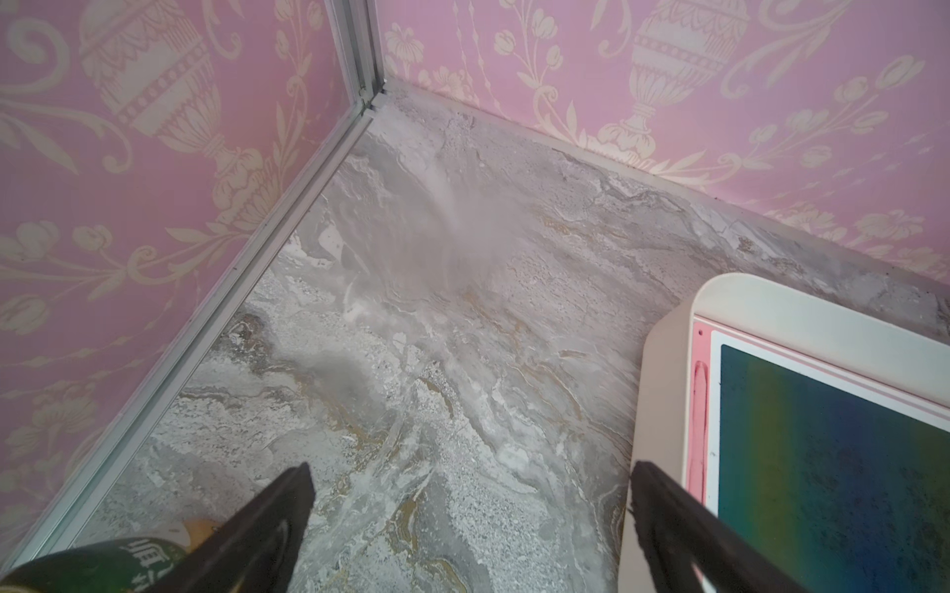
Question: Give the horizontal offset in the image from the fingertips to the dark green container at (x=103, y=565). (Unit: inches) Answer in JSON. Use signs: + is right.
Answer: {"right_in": -5.8}

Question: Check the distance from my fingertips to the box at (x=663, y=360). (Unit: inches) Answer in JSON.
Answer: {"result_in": 8.1}

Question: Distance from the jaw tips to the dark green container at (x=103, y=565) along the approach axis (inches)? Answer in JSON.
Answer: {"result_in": 0.4}

